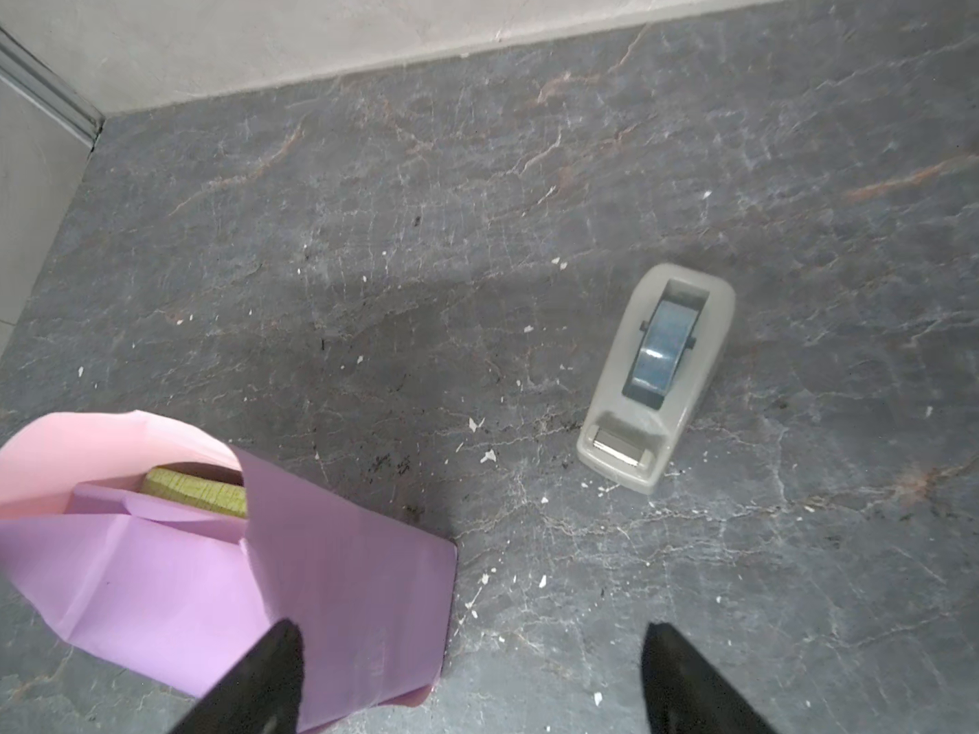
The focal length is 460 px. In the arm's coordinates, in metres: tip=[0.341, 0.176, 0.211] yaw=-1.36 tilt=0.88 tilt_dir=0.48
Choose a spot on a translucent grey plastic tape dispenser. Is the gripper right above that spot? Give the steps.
Translucent grey plastic tape dispenser: pixel (658, 380)
Where the gripper would land: (575, 593)
Offset right in the image: about 0.057 m
Offset up in the image: about 0.100 m
Image right, in the arm's axes = (cos(yaw), sin(yaw)) = (cos(-1.36), sin(-1.36)) = (0.209, -0.978)
Image up, in the arm's axes = (-sin(yaw), cos(yaw)) = (0.978, 0.209)
Move = offset right * image right + offset up * image up = 0.057 * (0.209, -0.978) + 0.100 * (0.978, 0.209) = (0.110, -0.035) m
Goal = tip + move = (0.341, 0.176) + (0.110, -0.035) = (0.451, 0.141) m
Length of the move = sqrt(0.110^2 + (-0.035)^2) = 0.115 m
Lined up (within 0.02 m)? 0.115 >= 0.02, so no
